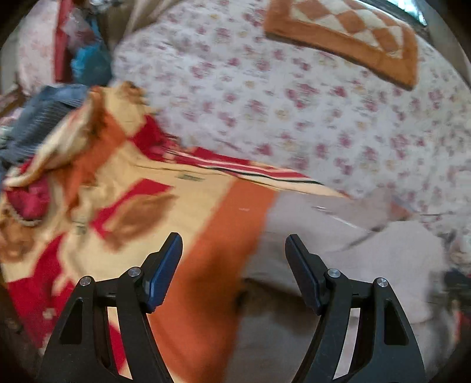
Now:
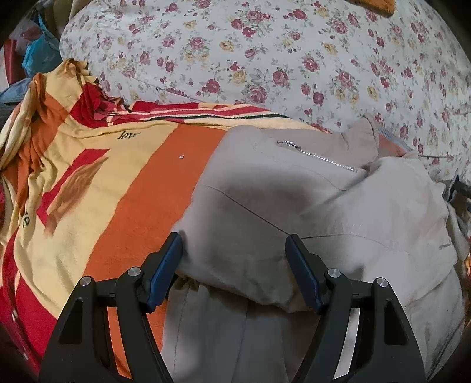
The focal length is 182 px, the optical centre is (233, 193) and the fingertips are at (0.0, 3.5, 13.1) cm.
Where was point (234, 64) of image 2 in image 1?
[286, 133]
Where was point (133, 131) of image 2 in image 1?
[193, 174]
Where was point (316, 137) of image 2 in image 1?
[342, 202]
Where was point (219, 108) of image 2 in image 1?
[269, 169]
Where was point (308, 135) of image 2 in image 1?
[336, 200]
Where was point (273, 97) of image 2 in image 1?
[314, 166]
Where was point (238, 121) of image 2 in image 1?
[283, 183]
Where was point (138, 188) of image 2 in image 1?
[211, 229]
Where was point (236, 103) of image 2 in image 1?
[283, 167]
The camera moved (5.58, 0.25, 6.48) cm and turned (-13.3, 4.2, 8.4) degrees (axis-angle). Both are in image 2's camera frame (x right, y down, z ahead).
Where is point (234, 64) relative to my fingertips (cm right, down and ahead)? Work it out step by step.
In image 1: (286, 133)
Lens distortion: too large to triangulate
Estimated depth ≈ 24.1 cm
Right of the camera ≈ 0.3 cm
Down from the camera ≈ -21.1 cm
From the fingertips = (right, down, depth) - fingertips = (0.3, -21.1, 24.1) - (0.0, 3.5, 13.1) = (0.3, -24.6, 11.0) cm
If I closed now, would that point be between the fingertips? no
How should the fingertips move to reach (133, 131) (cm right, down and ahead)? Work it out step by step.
In image 1: (193, 174)
Lens distortion: too large to triangulate
Estimated depth ≈ 25.2 cm
Right of the camera ≈ -16.2 cm
Down from the camera ≈ -10.1 cm
From the fingertips = (right, down, depth) - fingertips = (-16.2, -10.1, 25.2) - (0.0, 3.5, 13.1) = (-16.2, -13.6, 12.1) cm
If I closed now, would that point be between the fingertips? no
